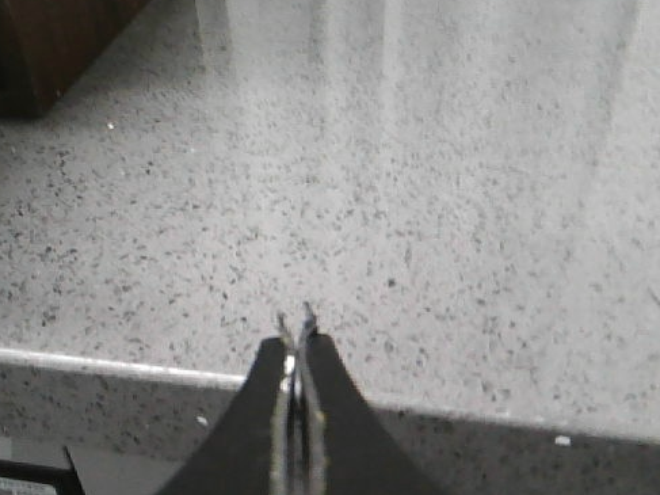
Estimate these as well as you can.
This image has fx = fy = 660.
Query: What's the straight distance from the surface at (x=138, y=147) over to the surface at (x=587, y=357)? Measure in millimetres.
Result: 183 mm
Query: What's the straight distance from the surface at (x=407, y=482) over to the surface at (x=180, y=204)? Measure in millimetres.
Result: 179 mm
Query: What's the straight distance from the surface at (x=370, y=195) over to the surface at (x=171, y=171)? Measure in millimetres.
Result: 78 mm
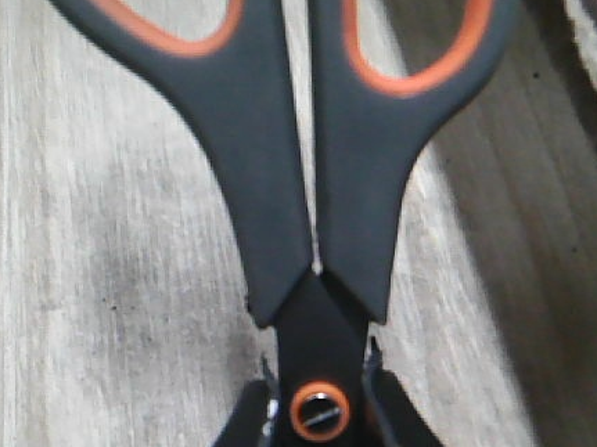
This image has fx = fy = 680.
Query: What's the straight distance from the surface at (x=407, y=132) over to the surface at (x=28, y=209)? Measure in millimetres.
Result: 128 mm
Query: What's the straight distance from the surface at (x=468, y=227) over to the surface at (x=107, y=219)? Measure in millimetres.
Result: 111 mm
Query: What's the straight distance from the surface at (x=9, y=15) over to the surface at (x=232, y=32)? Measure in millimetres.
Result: 154 mm
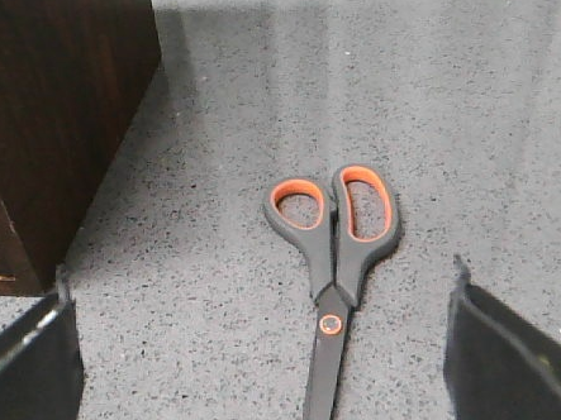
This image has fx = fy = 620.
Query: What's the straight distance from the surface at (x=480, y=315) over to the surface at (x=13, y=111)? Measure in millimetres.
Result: 248 mm
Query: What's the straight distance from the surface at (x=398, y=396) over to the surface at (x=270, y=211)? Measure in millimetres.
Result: 123 mm
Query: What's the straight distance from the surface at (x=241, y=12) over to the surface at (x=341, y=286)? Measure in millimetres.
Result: 339 mm
